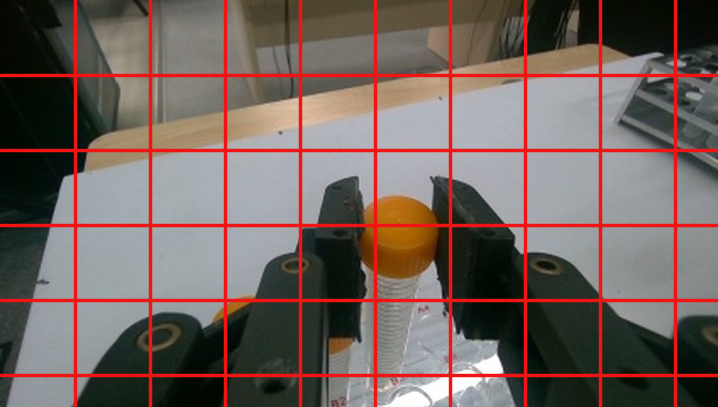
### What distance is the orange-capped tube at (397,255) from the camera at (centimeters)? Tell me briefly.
The depth is 9.5 cm.

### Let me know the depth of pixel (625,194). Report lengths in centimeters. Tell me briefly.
Close to 32.9 cm.

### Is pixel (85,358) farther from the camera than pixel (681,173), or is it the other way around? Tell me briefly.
The more distant is pixel (681,173).

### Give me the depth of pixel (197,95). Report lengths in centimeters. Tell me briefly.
Roughly 184.7 cm from the viewpoint.

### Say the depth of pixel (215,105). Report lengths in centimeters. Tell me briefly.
That's 177.4 cm.

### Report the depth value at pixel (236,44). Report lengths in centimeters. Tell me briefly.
Roughly 233.1 cm from the viewpoint.

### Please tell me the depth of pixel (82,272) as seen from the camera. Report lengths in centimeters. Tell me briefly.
26.1 cm or so.

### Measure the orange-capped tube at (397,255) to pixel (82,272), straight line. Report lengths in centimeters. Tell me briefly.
~26.8 cm

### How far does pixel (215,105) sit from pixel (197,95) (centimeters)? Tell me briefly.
Looks like 16.0 cm.

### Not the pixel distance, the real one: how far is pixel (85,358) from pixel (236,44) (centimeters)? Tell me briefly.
The distance is about 246.3 cm.

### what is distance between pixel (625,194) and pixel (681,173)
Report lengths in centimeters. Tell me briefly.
My estimate is 7.4 cm.

